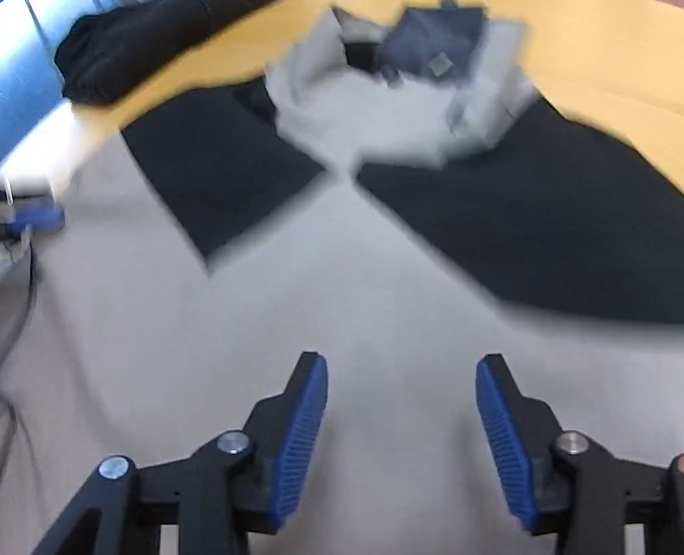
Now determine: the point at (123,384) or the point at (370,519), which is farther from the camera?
The point at (123,384)
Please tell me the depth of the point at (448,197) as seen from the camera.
204mm
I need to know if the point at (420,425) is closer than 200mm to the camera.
Yes
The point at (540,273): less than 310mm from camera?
Yes
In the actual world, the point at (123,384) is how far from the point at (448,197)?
191mm
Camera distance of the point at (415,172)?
220mm
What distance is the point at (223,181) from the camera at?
249mm
